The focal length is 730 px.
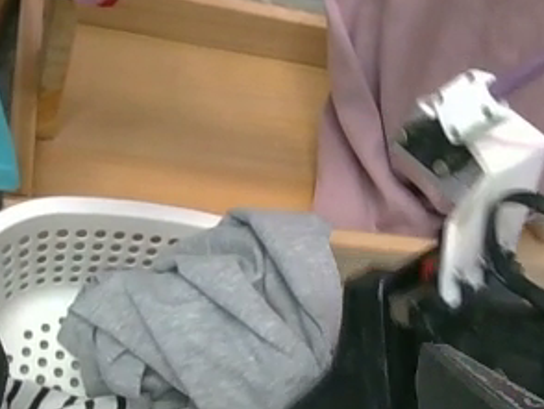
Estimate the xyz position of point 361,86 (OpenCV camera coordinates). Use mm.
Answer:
(67, -88, 559)

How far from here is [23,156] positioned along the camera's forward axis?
47.4 cm

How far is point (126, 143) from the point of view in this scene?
0.568 m

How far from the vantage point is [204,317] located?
1.206 feet

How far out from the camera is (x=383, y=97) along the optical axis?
0.558 metres

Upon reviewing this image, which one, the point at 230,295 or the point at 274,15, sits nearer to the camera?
the point at 230,295

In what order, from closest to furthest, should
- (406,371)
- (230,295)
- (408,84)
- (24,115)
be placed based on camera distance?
(406,371) < (230,295) < (24,115) < (408,84)

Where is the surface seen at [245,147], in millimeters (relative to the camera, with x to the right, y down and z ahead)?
(-23, -47, 610)

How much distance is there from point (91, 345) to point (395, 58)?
11.74 inches

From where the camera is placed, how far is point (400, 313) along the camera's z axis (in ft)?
0.861

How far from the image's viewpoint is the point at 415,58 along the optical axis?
20.77 inches

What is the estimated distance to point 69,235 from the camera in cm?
44.0

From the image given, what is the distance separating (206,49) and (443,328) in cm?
45.1

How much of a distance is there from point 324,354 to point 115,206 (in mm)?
163

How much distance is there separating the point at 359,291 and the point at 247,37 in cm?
43.0

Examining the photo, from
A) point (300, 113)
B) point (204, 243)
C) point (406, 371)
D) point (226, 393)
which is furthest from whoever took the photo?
point (300, 113)

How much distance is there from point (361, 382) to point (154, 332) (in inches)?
5.08

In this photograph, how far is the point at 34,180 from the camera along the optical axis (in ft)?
1.707

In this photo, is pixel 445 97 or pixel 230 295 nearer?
pixel 445 97

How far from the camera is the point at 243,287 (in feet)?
1.277

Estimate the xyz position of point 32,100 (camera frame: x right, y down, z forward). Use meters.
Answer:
(-0.165, -0.071, 0.498)

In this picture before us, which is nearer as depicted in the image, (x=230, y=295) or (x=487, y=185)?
(x=487, y=185)

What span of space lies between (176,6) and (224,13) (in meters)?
0.041
